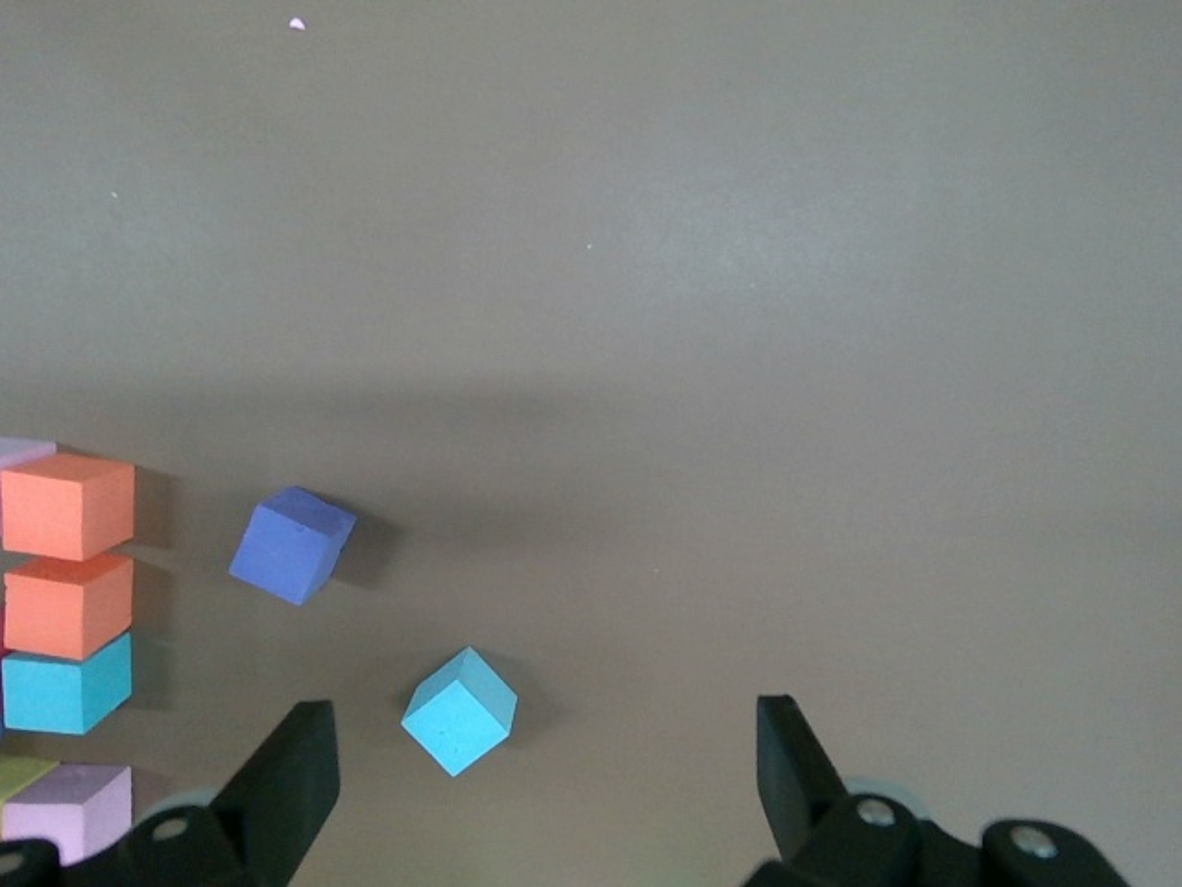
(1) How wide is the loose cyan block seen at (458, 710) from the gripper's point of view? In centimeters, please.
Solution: About 8 centimetres
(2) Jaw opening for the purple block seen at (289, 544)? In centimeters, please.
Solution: About 7 centimetres
